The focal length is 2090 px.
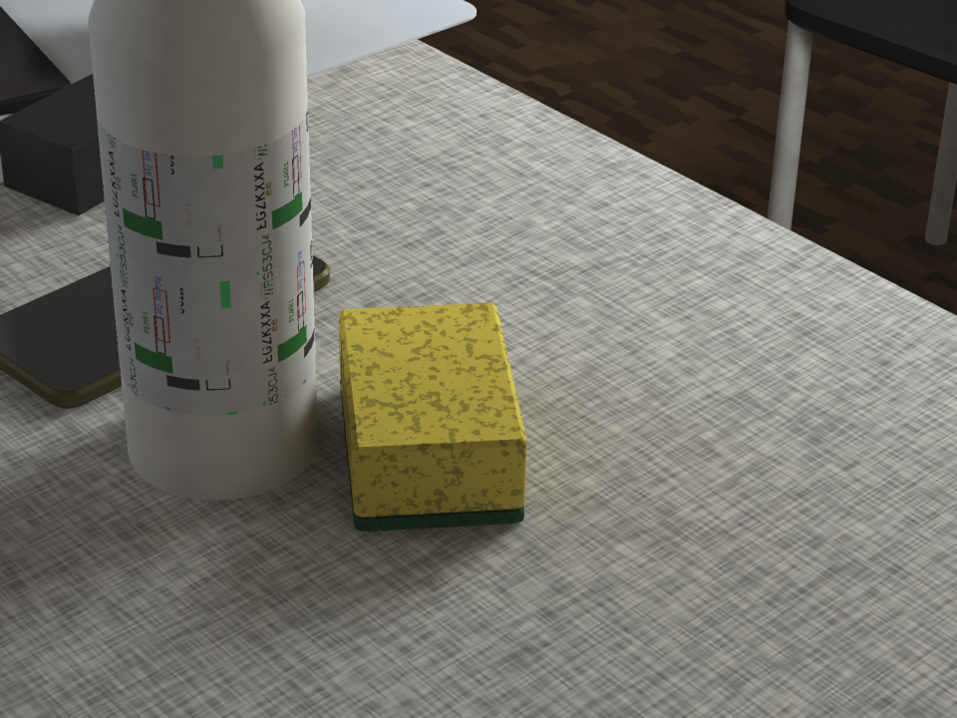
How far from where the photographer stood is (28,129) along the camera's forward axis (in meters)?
0.983

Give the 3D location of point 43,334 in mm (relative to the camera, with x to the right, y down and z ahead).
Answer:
(-185, -10, 888)

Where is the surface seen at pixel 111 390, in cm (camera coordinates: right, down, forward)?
(-15.2, 1.3, 86.6)

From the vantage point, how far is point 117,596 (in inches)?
29.85

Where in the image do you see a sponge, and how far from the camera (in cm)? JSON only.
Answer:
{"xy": [431, 418], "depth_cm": 78.8}

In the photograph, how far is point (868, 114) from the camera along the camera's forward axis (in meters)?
3.034

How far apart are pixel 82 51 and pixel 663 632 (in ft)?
1.806

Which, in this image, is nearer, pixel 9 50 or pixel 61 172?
pixel 61 172

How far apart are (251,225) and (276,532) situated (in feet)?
0.401

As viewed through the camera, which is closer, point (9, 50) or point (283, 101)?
point (283, 101)

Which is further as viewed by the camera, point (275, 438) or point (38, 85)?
point (38, 85)

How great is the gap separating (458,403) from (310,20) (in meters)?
0.442

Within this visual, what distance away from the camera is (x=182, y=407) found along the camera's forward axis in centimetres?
78.4

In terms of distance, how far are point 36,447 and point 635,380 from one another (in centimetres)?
24.9

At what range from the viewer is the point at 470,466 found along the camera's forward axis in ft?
2.559

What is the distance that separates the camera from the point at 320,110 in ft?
3.567

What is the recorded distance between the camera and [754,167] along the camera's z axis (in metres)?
2.892

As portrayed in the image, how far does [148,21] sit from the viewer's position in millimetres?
704
